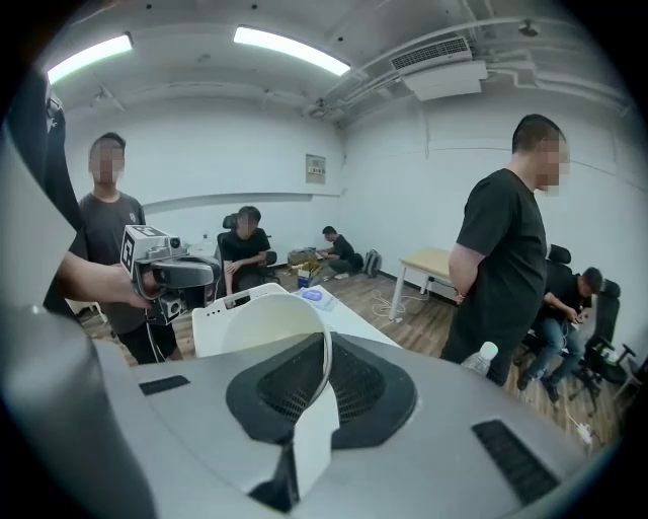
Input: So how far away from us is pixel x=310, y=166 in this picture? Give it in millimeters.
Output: 2679 mm
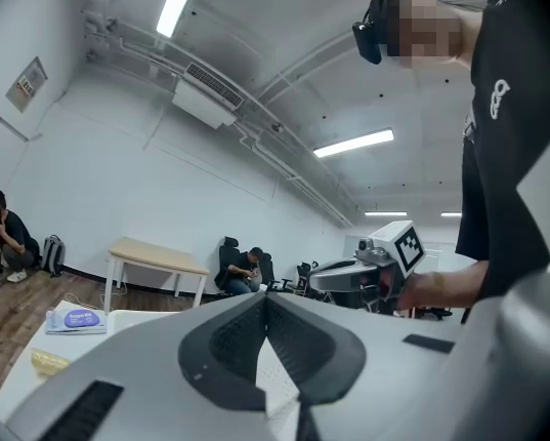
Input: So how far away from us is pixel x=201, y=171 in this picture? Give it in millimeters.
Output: 2379 mm
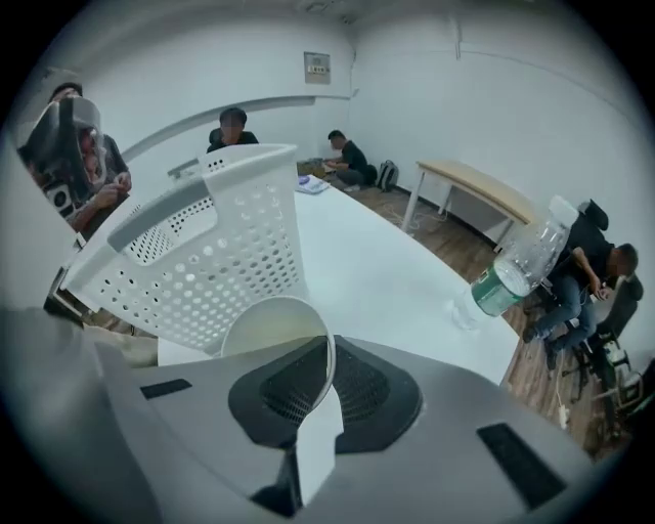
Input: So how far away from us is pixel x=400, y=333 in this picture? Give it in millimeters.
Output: 214 mm
